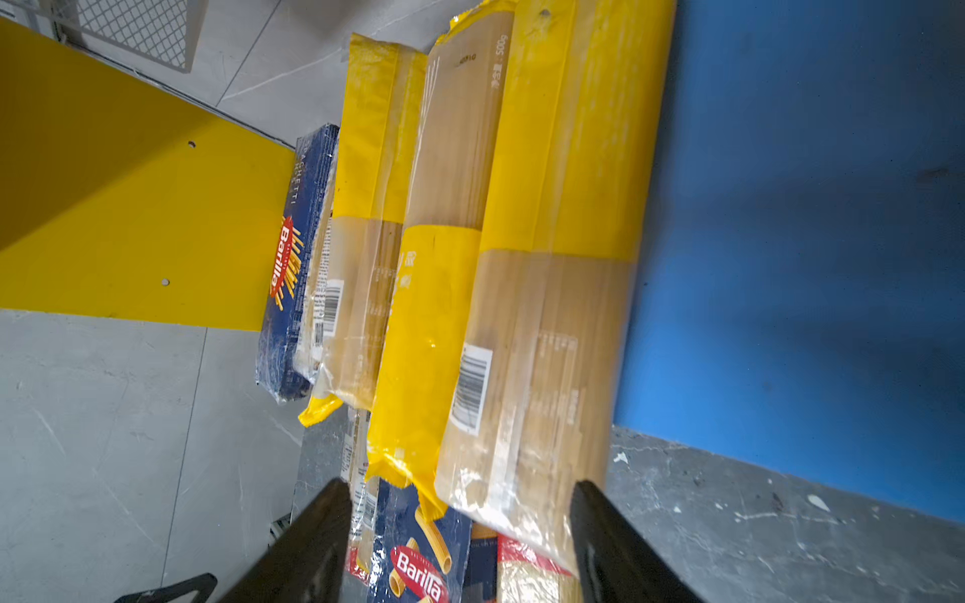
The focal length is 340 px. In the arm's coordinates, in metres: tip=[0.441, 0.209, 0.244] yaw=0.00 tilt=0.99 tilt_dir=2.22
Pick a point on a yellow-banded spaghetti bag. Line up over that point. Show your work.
Yellow-banded spaghetti bag: at (527, 430)
Going straight down, the gripper lands at: (458, 494)
Gap right in the picture ≈ -0.014 m (measured in the arm's xy plane; from this camera angle, the point appears right of the landing spot)
Gap up in the picture ≈ 0.011 m
Picture right, in the arm's axes = (cos(yaw), sin(yaw)) = (cos(0.00), sin(0.00)) = (1.000, 0.000)
Picture up, in the arm's axes = (-sin(yaw), cos(yaw)) = (0.000, 1.000)
Move = gap right · picture right + gap up · picture up = -0.014 · (1.000, 0.000) + 0.011 · (0.000, 1.000) = (-0.014, 0.011) m
Target = tip + move = (0.441, 0.209) + (-0.014, 0.011) = (0.427, 0.220) m
Length of the move = √((-0.014)² + 0.011²) = 0.018 m
Lined up before the move (within 0.02 m)? 0.018 < 0.02, so yes
